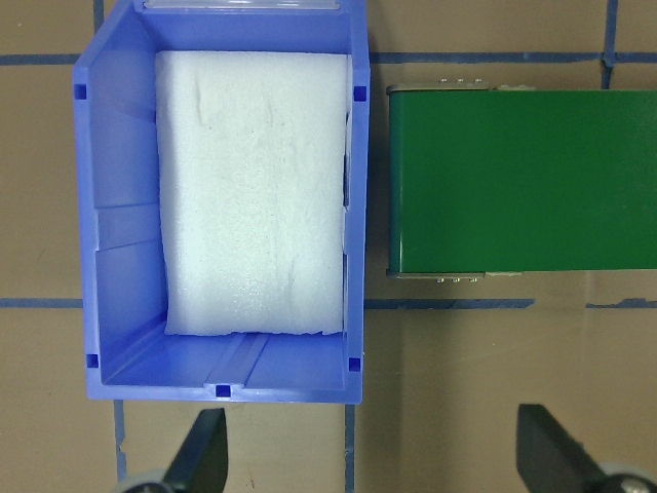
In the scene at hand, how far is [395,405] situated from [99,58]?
1.319 feet

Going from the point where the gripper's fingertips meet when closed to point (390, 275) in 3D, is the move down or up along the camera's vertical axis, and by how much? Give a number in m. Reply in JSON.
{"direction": "up", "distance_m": 0.034}

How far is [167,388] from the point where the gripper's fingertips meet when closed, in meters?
0.23

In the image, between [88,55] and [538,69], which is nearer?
[88,55]

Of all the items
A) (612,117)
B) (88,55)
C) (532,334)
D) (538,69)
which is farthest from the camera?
(532,334)

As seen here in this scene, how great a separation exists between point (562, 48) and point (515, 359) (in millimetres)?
303

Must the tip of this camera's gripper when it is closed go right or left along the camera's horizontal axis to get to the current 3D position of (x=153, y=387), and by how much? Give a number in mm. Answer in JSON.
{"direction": "left", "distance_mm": 141}

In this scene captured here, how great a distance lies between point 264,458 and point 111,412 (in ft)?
0.54

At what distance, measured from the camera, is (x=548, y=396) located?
1.588ft

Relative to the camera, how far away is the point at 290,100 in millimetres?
421

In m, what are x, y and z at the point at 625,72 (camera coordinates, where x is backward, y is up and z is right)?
(-0.447, 0.166, 0.277)

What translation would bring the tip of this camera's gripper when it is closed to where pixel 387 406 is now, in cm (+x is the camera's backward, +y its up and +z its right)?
(-32.6, -10.4, 4.5)

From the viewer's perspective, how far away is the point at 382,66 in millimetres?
448

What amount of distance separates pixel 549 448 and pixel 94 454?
50.7cm

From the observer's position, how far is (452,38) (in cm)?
44.5

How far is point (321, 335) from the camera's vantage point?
45.0 cm

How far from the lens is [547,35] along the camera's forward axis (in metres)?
0.44

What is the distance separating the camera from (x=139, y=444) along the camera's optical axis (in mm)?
494

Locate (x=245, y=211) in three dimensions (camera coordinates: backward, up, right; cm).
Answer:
(-43.1, 3.4, -7.7)

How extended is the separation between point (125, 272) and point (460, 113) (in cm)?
29.5

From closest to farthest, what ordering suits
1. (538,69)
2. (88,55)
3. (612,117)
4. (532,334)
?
(88,55) < (612,117) < (538,69) < (532,334)

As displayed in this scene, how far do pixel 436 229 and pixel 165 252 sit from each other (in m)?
0.24

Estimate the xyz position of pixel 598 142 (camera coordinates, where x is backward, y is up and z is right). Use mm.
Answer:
(-385, 86, 217)

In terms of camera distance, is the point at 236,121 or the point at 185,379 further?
the point at 236,121

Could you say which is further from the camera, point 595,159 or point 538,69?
point 538,69

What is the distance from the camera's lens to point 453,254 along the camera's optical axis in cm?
39.4

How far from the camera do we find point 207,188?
1.408ft
